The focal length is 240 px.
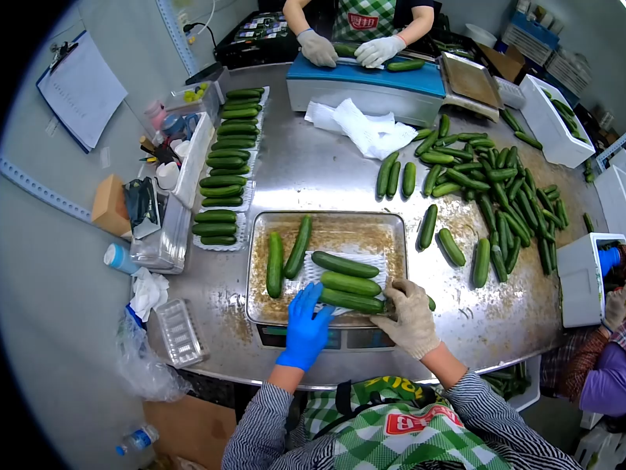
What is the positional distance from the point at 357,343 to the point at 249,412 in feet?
0.910

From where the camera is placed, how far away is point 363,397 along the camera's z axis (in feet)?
1.266

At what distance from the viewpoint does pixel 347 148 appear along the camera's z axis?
0.707 meters

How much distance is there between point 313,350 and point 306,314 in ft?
0.220

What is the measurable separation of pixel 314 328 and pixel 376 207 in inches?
15.33

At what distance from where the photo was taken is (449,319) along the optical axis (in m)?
0.517

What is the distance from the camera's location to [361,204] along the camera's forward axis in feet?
2.137

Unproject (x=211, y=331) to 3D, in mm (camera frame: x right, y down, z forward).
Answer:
(-280, 252, 566)

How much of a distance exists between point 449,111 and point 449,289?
717 millimetres

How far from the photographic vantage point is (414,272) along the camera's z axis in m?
0.570

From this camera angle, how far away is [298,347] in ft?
1.285

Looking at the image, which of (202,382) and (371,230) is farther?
(202,382)

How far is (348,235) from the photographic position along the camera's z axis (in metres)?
0.500

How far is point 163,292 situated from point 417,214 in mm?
770

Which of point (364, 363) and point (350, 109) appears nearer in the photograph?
point (364, 363)

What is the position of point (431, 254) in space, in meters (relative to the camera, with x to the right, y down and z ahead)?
(0.309, 0.052, 0.575)

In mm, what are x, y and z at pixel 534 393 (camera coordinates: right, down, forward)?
(864, 668, 484)

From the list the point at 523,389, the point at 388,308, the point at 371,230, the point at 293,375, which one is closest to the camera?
the point at 293,375

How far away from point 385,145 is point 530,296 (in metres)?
0.685

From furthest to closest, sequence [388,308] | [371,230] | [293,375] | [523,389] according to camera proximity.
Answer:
[523,389] → [371,230] → [388,308] → [293,375]

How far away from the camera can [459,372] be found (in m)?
0.299

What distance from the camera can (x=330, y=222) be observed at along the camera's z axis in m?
0.515
